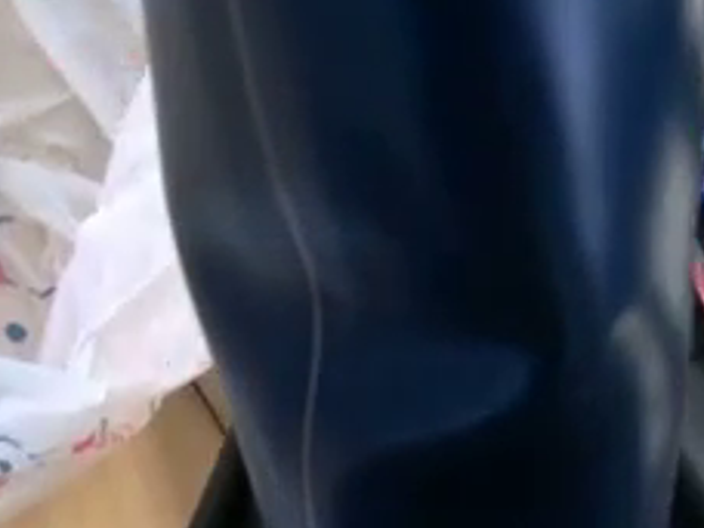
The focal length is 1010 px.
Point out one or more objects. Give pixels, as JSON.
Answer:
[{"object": "blue tube", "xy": [430, 220]}]

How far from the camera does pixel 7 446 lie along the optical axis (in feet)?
0.92

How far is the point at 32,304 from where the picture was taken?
38.9 cm

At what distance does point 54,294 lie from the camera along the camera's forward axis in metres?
0.38

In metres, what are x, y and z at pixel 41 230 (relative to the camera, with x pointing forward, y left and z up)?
(0.415, 0.126, 0.013)

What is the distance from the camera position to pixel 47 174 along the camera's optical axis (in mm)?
432

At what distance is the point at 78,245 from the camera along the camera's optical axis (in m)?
0.39

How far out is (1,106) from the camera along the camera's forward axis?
1.411 ft

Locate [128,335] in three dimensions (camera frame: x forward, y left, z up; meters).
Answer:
(0.341, 0.075, -0.025)

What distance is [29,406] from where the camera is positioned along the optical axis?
28.3 cm

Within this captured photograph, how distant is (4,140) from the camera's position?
1.394ft
